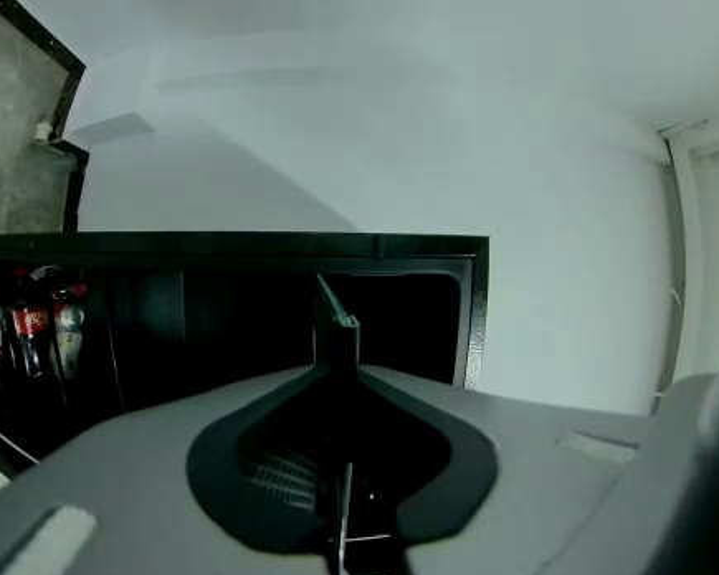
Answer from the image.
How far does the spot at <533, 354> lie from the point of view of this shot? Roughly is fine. 73 centimeters.
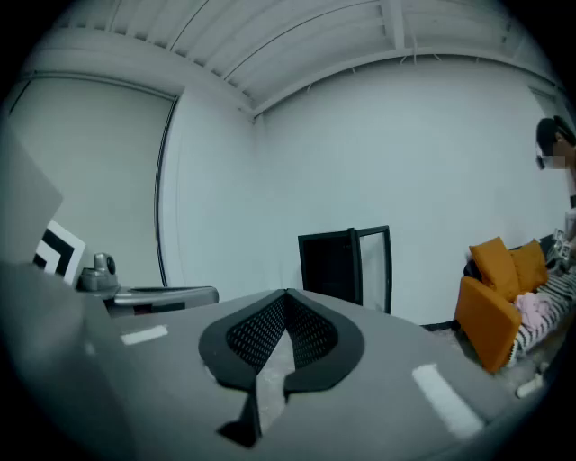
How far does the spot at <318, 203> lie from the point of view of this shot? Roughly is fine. 128 centimeters.
